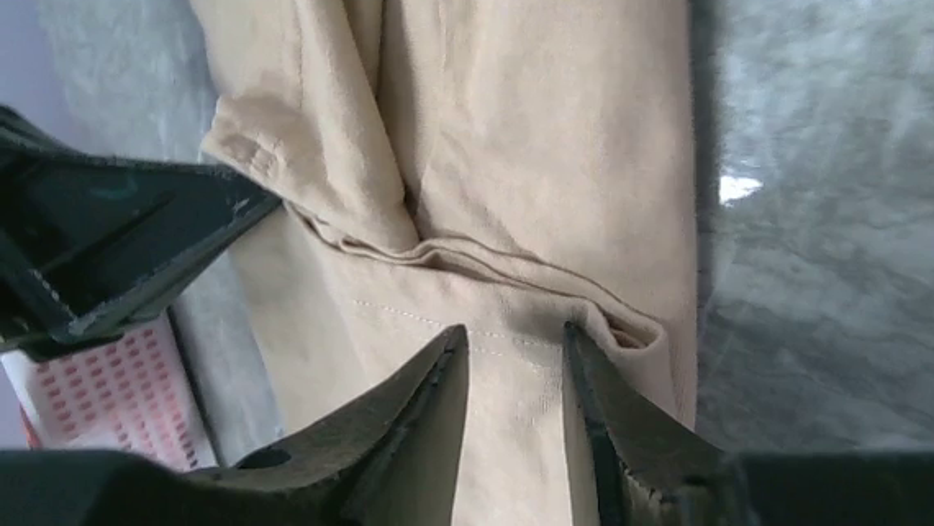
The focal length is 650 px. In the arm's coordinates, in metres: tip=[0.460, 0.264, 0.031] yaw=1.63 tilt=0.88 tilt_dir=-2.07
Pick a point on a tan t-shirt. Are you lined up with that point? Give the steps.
Tan t-shirt: pixel (525, 68)
Spot straight below the gripper: (527, 333)
Gap right in the picture ≈ 0.003 m
Gap up in the picture ≈ 0.061 m
Picture right, in the arm's axes = (cos(yaw), sin(yaw)) = (cos(1.63), sin(1.63)) = (-0.059, 0.998)
Picture up, in the arm's axes = (-sin(yaw), cos(yaw)) = (-0.998, -0.059)
Move = gap right * picture right + gap up * picture up = 0.003 * (-0.059, 0.998) + 0.061 * (-0.998, -0.059) = (-0.061, -0.001) m
Goal = tip + move = (0.460, 0.264) + (-0.061, -0.001) = (0.399, 0.263) m
Distance to move = sqrt((-0.061)^2 + (-0.001)^2) = 0.061 m
Lined up (within 0.02 m)? 0.061 >= 0.02, so no
